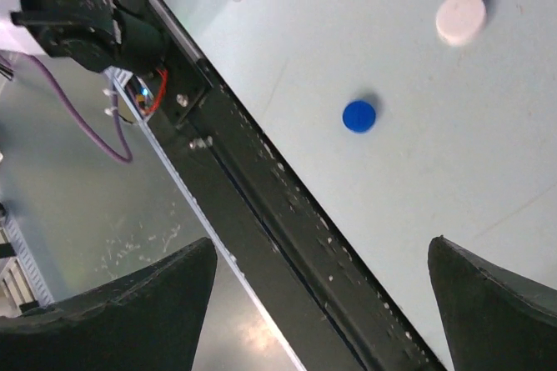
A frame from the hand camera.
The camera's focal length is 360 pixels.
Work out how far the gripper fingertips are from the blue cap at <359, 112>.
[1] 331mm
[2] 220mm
[2]
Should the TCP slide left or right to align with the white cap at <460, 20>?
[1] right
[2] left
[1]
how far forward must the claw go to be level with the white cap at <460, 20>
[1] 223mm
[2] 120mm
[1]
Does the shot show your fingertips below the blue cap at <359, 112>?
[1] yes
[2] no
[1]
